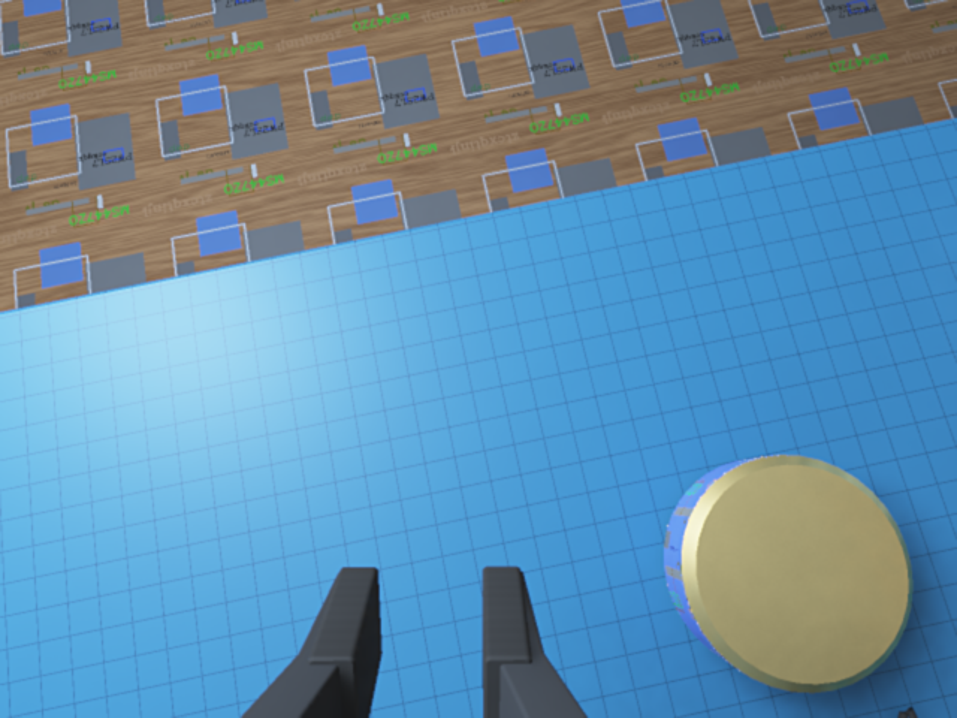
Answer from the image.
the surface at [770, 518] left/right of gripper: Right.
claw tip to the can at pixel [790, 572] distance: 157 mm.
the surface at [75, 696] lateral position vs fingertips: Left: 155 mm.
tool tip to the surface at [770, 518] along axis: 92 mm.
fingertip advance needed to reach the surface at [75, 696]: 98 mm.
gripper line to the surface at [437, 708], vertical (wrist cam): Down: 112 mm.
